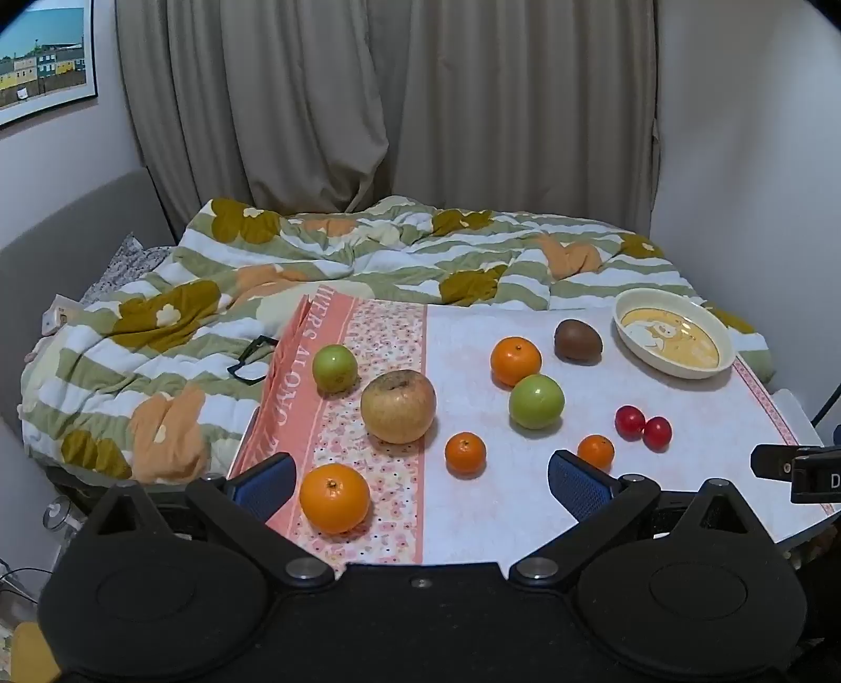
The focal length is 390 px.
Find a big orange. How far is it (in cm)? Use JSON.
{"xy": [335, 498], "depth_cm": 29.0}
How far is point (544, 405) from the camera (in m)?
0.364
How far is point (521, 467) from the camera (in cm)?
35.5
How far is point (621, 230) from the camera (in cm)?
131.2
